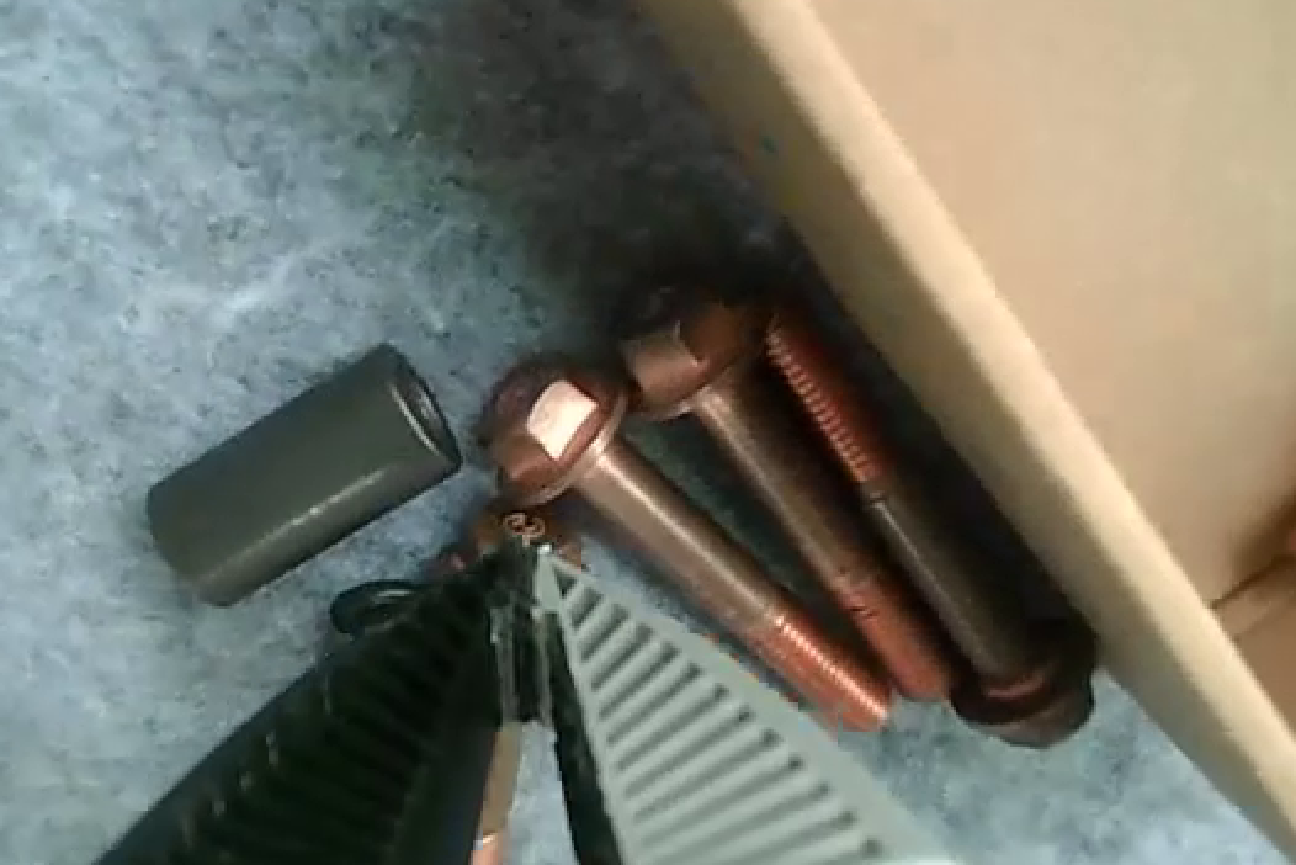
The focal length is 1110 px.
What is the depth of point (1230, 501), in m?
0.164
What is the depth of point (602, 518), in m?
0.145
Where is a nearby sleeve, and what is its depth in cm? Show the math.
Position in the image: (304, 471)
Opposite edges: (263, 418), (336, 543)
Apparent size = √((336 − 263)² + (543 − 418)²) = 145 px
Physical size ≈ 1.7 cm
Depth = focal length × physical size ÷ apparent size = 1110 × 1.7 ÷ 145 = 13.0 cm
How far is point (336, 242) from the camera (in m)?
0.136
